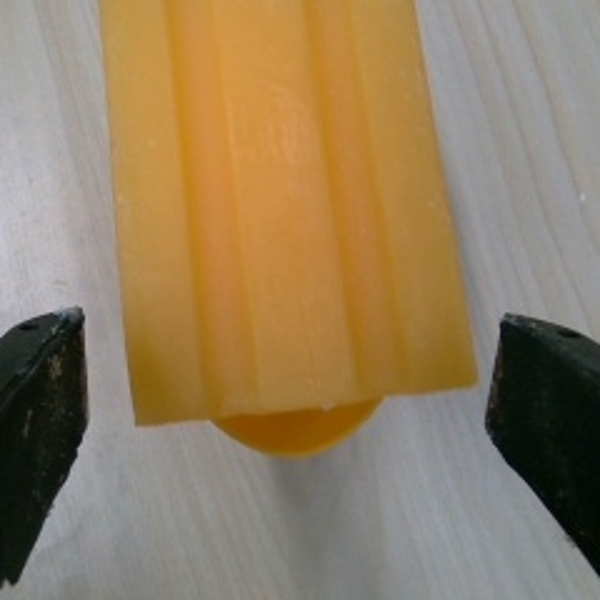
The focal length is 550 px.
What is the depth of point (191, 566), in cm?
18.7
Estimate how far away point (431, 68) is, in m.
0.210
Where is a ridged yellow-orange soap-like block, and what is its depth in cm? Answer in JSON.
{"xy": [291, 288], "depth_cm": 11.1}
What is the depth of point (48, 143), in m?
0.206
